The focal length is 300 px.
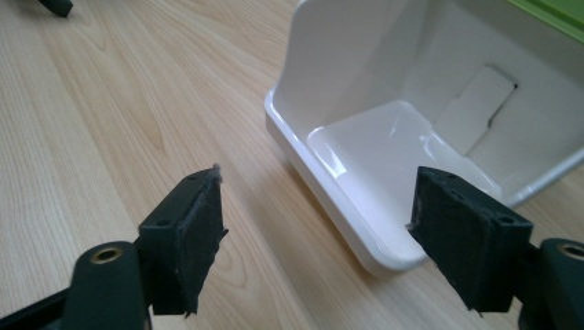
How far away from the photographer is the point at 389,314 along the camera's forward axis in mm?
175

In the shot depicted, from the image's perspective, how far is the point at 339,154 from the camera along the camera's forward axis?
0.24 meters

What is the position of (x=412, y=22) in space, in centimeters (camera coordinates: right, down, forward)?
(9.5, -11.2, 23.2)

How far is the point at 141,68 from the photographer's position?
0.27 metres

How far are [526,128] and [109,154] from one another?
0.30m

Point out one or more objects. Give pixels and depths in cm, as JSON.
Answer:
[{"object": "bin", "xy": [384, 129], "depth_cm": 26.6}]

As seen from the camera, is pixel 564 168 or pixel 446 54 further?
pixel 446 54

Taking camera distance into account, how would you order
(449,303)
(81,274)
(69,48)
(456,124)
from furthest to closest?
(69,48) > (456,124) > (449,303) > (81,274)

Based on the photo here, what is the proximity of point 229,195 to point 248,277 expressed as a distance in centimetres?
5.7

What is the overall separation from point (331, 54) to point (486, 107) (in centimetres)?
12.7

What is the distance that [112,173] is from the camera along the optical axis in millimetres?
205

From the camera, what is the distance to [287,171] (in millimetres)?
227

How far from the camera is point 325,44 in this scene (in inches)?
8.03

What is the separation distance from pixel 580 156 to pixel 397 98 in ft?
0.52

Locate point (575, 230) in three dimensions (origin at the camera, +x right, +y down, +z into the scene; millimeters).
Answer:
(223, 51, 233)

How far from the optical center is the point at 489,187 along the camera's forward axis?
0.24m

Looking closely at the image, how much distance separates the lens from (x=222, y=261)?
18.0 cm

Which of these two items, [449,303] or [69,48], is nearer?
[449,303]
